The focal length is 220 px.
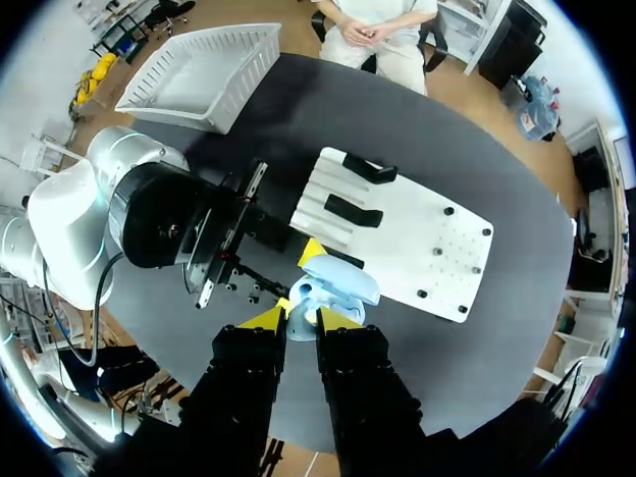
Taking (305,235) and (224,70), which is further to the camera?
(224,70)

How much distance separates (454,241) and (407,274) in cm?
8.8

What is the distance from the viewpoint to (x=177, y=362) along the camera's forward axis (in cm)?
28.4

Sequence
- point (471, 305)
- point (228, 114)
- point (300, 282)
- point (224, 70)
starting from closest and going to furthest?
1. point (300, 282)
2. point (471, 305)
3. point (228, 114)
4. point (224, 70)

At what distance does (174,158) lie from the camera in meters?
0.172

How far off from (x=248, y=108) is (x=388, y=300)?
37.2cm

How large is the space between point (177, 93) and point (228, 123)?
217 millimetres

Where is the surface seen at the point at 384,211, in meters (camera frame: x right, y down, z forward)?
(0.088, -0.035, 0.274)

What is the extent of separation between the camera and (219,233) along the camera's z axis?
0.146 m

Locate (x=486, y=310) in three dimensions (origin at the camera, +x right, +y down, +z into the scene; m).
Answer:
(0.276, 0.119, 0.258)

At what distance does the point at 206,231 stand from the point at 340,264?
101mm

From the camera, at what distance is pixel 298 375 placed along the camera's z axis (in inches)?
10.68

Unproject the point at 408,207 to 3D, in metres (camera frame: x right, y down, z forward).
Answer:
(0.122, -0.041, 0.272)

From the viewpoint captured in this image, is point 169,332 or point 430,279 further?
point 169,332

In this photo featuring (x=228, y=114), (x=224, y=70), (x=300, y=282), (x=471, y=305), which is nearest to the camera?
(x=300, y=282)

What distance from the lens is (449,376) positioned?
0.254 m

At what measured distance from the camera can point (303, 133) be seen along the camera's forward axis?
0.296 metres

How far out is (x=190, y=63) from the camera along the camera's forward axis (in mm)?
326

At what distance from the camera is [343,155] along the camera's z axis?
0.923 feet

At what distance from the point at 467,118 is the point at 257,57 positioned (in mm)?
388

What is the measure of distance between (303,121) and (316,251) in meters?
0.245

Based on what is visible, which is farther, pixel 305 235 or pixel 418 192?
pixel 418 192

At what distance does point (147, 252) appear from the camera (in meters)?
0.103
